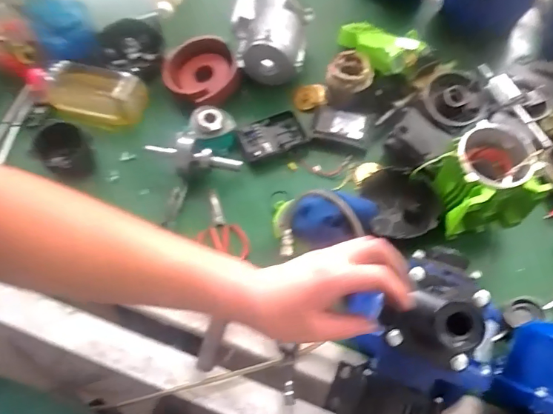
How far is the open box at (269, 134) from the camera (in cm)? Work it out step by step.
Endpoints: (241, 151), (305, 128)
True span ≈ 13.6 cm
Span in the image = √((305 - 241)² + (151 - 128)²) = 68 px
Focal length ≈ 450 px
Depth = focal length · true span / span in the image = 450 · 13.6 / 68 = 90.0 cm
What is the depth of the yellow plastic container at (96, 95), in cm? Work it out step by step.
Endpoints: (46, 87), (146, 105)
True span ≈ 20.8 cm
Span in the image = √((146 - 46)² + (105 - 87)²) = 102 px
Depth = focal length · true span / span in the image = 450 · 20.8 / 102 = 91.8 cm
